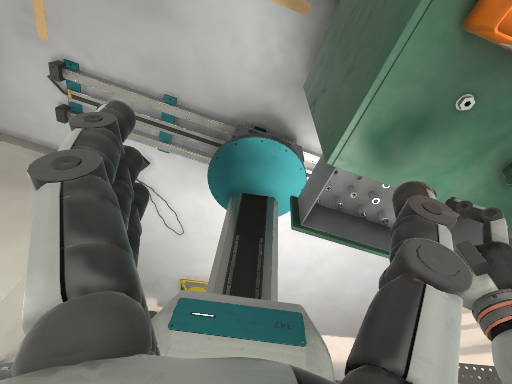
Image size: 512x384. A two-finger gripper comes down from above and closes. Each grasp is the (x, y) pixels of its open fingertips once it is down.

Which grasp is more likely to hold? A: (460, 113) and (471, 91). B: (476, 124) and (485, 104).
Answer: A

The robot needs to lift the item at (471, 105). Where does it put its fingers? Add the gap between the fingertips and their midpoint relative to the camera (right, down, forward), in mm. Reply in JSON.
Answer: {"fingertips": [[454, 119], [476, 85]], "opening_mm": 56, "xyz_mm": [342, -146, 418]}

